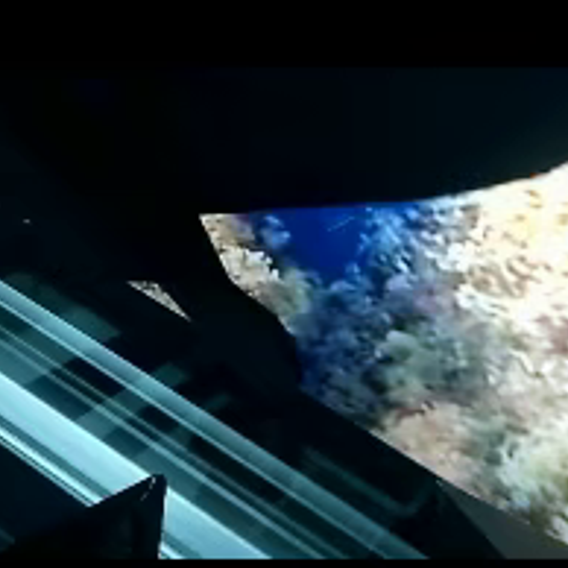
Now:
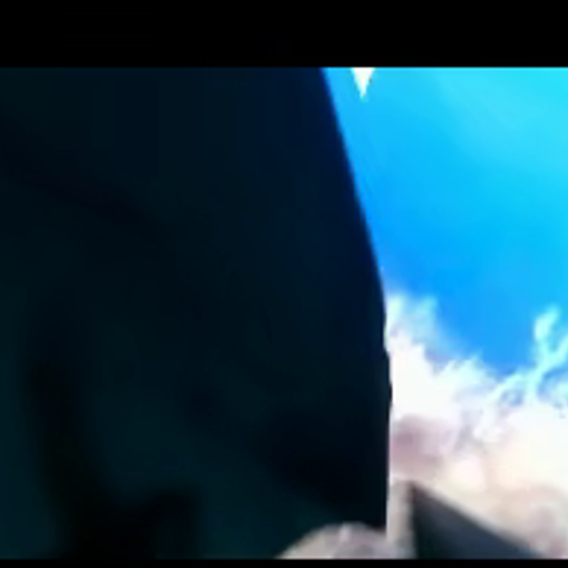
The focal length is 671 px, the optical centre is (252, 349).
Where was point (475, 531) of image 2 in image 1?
on the gripper
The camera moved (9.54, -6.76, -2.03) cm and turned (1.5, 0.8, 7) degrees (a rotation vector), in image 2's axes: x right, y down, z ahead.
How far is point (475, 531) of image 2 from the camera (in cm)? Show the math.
In image 1: it moves with the camera, so can't triangulate
Estimated depth ≈ 12.8 cm
